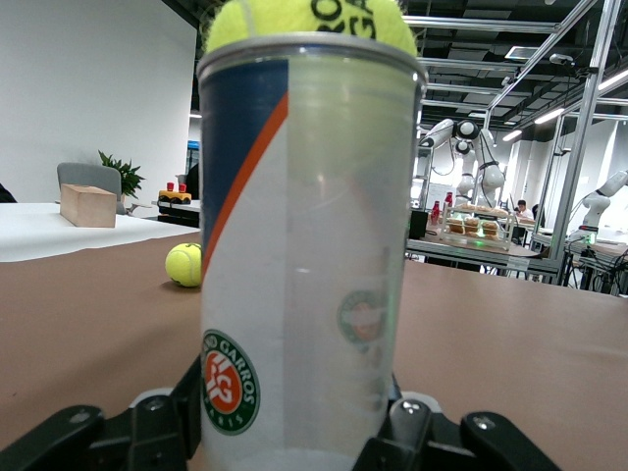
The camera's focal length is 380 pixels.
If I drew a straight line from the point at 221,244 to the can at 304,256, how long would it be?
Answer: 0.024 m
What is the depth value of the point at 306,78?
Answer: 0.089 m
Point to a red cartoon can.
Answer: red cartoon can not visible
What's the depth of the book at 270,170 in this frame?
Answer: no book in this image
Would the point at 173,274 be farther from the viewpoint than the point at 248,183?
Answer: yep
